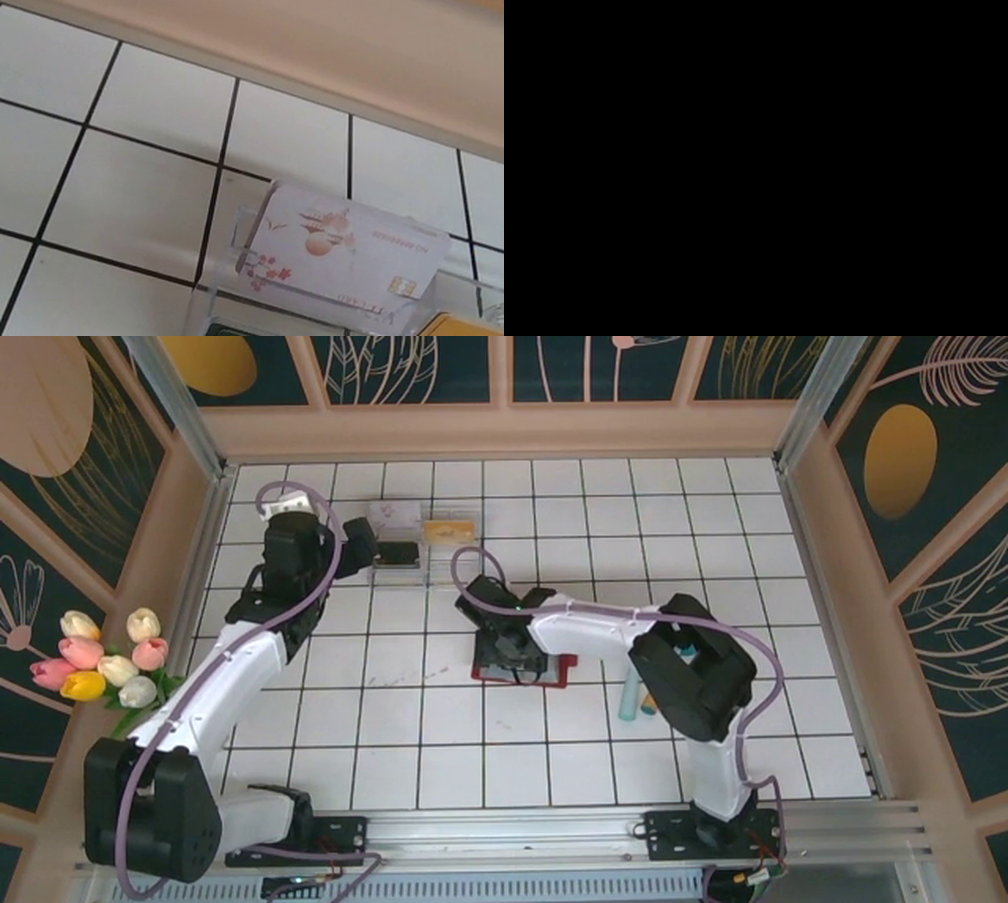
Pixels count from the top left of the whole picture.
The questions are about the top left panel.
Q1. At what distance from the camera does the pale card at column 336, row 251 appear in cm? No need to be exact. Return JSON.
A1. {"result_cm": 25}

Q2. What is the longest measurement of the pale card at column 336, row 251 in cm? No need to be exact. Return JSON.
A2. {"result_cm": 9}

